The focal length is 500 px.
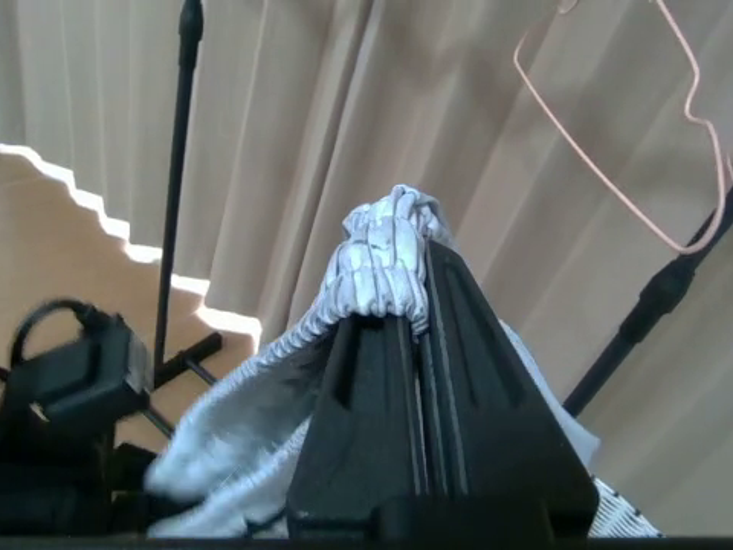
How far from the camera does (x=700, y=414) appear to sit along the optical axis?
2.624 feet

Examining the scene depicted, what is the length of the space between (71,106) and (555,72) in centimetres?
111.0

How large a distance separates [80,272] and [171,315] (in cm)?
27.2

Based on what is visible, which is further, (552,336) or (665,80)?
(552,336)

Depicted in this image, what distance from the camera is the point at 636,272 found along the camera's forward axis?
2.430 ft

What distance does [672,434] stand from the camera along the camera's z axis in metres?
0.837

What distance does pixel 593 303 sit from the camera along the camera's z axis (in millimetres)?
793

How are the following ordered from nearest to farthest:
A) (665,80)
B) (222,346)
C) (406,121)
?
1. (665,80)
2. (406,121)
3. (222,346)

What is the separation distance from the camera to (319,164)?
0.938m

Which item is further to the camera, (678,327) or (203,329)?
(203,329)

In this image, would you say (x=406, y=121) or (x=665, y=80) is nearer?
(x=665, y=80)

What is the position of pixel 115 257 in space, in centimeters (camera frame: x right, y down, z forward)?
(-68.8, -4.8, 137.0)

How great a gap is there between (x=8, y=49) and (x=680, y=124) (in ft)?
4.713

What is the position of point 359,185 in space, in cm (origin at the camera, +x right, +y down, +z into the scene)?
(-1.2, -16.1, 90.6)

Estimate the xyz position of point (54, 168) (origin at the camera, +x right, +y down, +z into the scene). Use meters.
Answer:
(-0.847, -0.288, 1.352)

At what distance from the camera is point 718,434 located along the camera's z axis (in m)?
0.802

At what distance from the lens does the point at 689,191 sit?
0.668m

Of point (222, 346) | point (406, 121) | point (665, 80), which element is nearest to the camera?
point (665, 80)

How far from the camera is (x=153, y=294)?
1.313 metres

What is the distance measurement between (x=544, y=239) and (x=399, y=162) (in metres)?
0.276

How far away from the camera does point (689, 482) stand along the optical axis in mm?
864

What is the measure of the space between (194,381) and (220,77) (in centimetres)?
66.4

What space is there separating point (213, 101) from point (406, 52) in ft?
1.496
